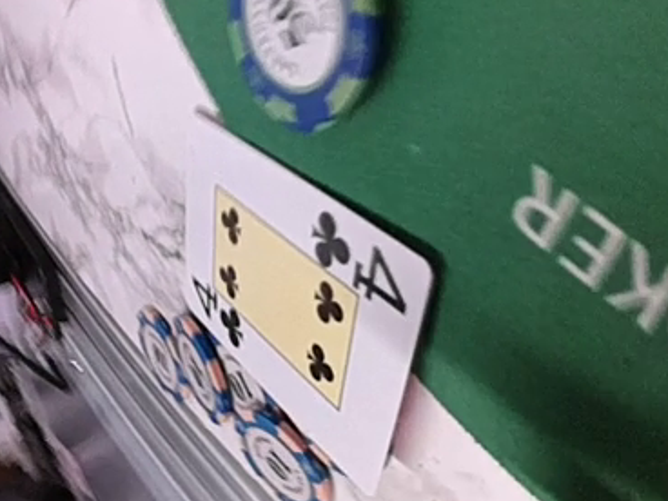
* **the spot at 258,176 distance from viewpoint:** 13.9 cm.
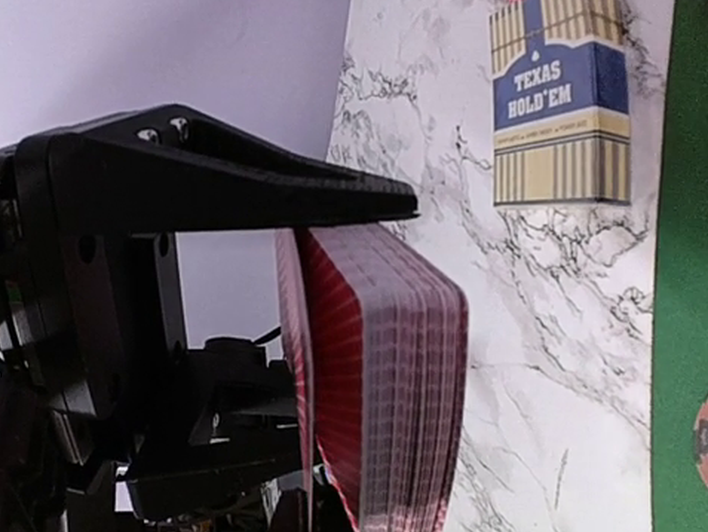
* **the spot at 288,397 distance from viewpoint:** 15.9 cm.
